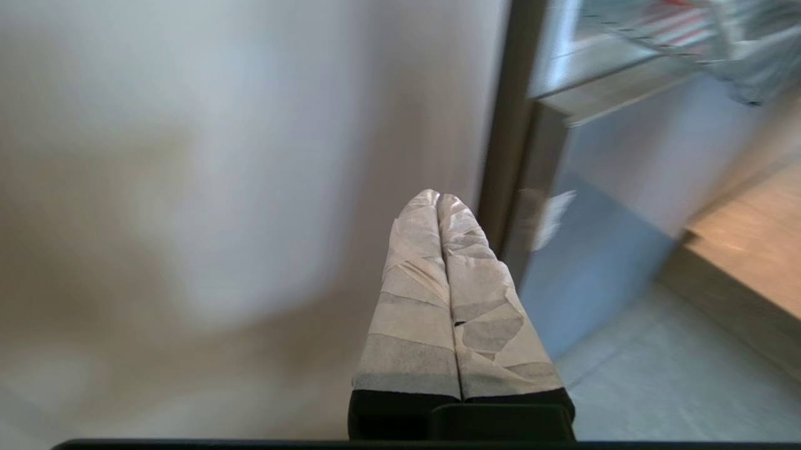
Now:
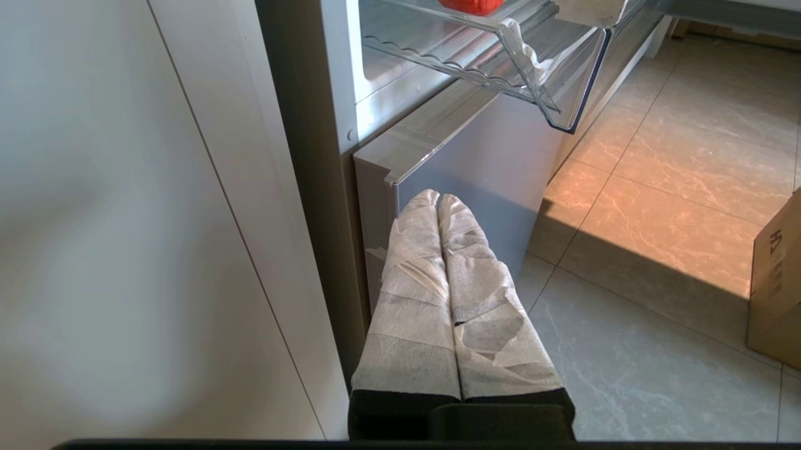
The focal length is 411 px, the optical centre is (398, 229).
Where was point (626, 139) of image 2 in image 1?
out of view
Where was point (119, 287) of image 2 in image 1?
[364, 146]
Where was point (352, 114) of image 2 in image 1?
[545, 67]
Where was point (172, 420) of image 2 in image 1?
[348, 271]
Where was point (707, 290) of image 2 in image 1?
out of view
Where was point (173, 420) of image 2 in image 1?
[349, 271]
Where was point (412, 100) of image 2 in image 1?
[599, 69]
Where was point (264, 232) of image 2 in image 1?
[454, 146]
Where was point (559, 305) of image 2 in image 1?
[677, 338]
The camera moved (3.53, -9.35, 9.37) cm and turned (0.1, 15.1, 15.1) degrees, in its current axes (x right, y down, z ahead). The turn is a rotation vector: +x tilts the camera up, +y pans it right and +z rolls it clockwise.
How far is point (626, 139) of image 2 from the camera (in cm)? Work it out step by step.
Match in image 1: out of view, so can't triangulate
Estimated depth ≈ 188.2 cm
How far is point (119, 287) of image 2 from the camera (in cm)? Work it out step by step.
Match in image 1: (364, 146)
Lens distortion: small
Without the rotation = (364, 146) rotated by (-0.1, -15.1, -15.1) degrees = (229, 169)
Disparity in y = 169 − 287 = -118 px
Pixels from centre = 169 − 229 = -60 px
Depth = (focal length × move down − pixels from centre × move ahead) ÷ disparity = (411 × (-9.35) − (-60) × 9.37) ÷ (-118) = (-3842.85 − (-562.2)) ÷ (-118) = -3280.65 ÷ (-118) = 27.8 cm
